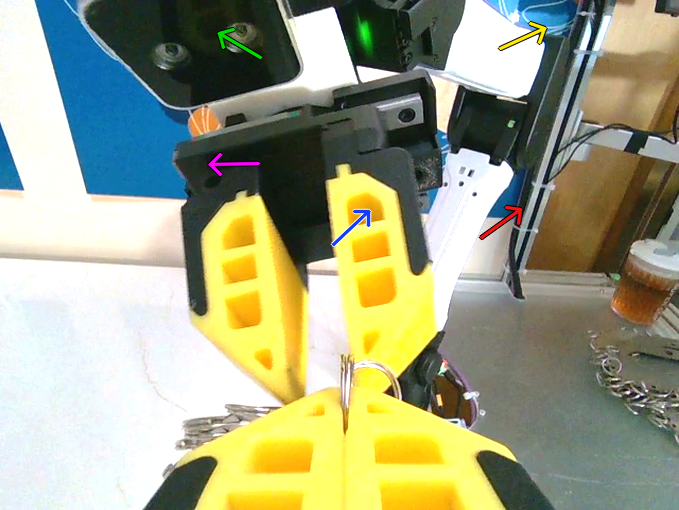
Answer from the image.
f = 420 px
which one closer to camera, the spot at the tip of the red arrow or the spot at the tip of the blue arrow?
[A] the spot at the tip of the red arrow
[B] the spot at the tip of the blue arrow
[B] the spot at the tip of the blue arrow
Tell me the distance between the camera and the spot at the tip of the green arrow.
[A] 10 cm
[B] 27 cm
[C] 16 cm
[A] 10 cm
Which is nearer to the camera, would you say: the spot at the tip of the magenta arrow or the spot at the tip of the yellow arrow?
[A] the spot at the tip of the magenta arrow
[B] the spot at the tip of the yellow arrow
[A] the spot at the tip of the magenta arrow
